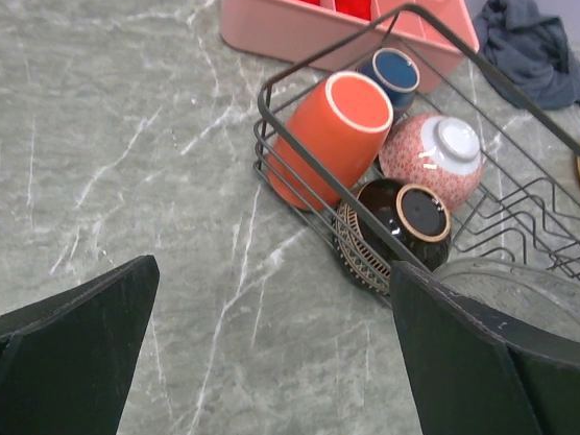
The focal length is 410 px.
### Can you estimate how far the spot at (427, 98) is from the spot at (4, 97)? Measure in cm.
44.4 centimeters

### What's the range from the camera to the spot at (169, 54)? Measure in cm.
43.0 centimeters

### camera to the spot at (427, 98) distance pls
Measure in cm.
50.2 centimeters

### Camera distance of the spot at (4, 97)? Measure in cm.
34.8 centimeters

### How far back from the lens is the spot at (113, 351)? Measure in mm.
113 millimeters

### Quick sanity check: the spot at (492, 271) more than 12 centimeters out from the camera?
Yes

